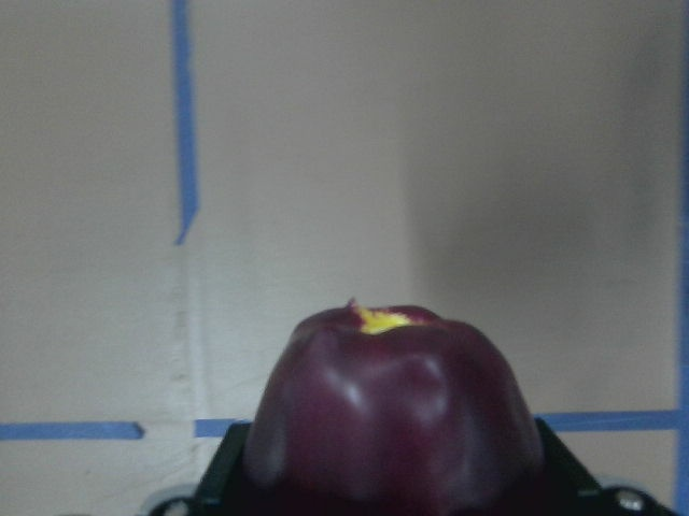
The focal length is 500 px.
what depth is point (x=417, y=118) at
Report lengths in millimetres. 240
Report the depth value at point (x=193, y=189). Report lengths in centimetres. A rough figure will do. 26
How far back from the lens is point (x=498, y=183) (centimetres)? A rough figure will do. 24
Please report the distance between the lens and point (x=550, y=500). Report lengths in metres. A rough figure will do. 0.12
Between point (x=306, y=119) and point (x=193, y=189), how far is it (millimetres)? 68
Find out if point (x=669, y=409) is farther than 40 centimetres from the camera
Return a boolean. False
